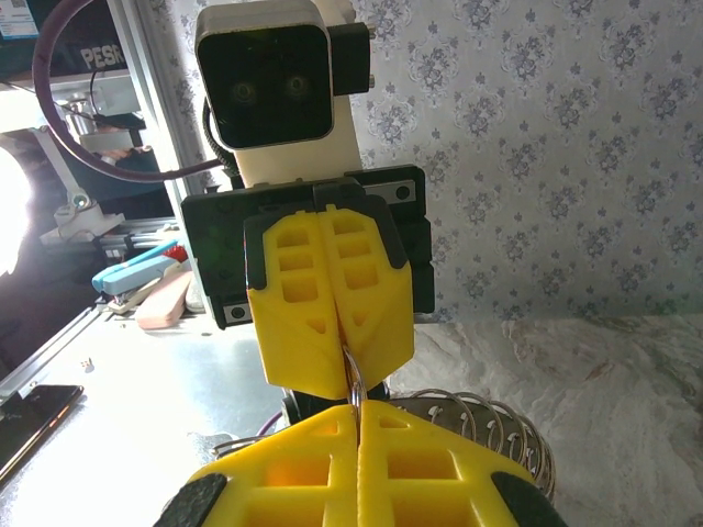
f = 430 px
Prompt: Is pixel (x=173, y=118) set back farther from the camera than pixel (x=638, y=436)?
Response: Yes

Prompt: Is pixel (x=218, y=100) set back farther from the camera than pixel (x=462, y=328)?
Response: No

Prompt: Is pixel (x=592, y=426) set back farther from the camera than pixel (x=59, y=438)?
Response: No

Prompt: Estimate how far from the lens pixel (x=257, y=243) is. Use cm. Reply in plain English.
Response: Around 14.2 centimeters.

